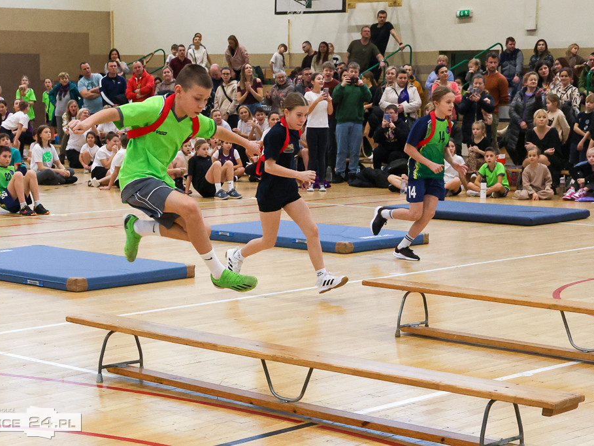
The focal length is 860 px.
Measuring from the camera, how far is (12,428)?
4.12 meters

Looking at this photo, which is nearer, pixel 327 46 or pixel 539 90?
pixel 539 90

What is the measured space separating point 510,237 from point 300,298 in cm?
432

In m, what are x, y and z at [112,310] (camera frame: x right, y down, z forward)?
(-1.41, 0.67, 6.61)

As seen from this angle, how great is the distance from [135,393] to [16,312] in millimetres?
2337

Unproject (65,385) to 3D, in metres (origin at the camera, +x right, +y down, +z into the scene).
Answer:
(-1.29, 0.90, 4.79)

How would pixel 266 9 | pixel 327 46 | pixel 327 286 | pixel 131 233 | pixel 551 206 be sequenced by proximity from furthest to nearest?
pixel 266 9, pixel 327 46, pixel 551 206, pixel 327 286, pixel 131 233

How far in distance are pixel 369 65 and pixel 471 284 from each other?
41.6ft

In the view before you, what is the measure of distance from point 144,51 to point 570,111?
14.8 metres

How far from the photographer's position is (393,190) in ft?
52.5

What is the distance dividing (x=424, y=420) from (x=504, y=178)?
1138cm

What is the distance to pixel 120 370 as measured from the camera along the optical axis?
498 cm

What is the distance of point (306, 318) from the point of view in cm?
650

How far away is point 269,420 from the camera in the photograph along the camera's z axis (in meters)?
4.29

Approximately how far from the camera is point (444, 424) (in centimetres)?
421

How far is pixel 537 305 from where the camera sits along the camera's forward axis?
5.46 m

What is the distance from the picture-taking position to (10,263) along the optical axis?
7940 mm

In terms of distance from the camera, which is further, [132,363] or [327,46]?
[327,46]

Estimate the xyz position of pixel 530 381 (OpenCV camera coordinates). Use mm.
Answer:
(1341, 908, 4946)

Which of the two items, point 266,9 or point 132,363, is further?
point 266,9

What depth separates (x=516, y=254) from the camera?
9360mm

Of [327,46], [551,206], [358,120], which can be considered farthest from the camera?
[327,46]

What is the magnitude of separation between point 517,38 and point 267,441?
16534mm
